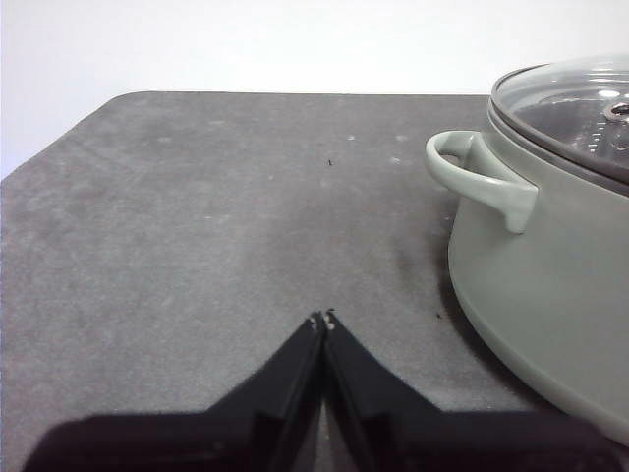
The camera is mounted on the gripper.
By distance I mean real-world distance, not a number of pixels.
[request] Based on this photo, what's the distance between point (36, 100) and point (28, 265)? Reply in plain English.
[reply] From point (36, 100) to point (28, 265) it is 54.5 cm.
[request] Based on this photo, what's the distance between point (43, 164) and point (301, 72)? Reply in plain English.
[reply] From point (43, 164) to point (301, 72) it is 40.1 cm.
[request] Based on this photo, what's the distance between point (132, 51) and point (200, 299)? Reply in plain English.
[reply] From point (132, 51) to point (200, 299) it is 56.4 cm.
[request] Camera distance of point (123, 153)? Reply in plain English.
[reply] Point (123, 153) appears at a camera distance of 52.7 cm.
[request] does the camera sit more than 200 cm from point (132, 51)
[reply] no
[request] Tell me how far into the scene point (36, 100) sits, measured from the camera. Reply in plain English.
[reply] Measured from the camera, point (36, 100) is 75.6 cm away.
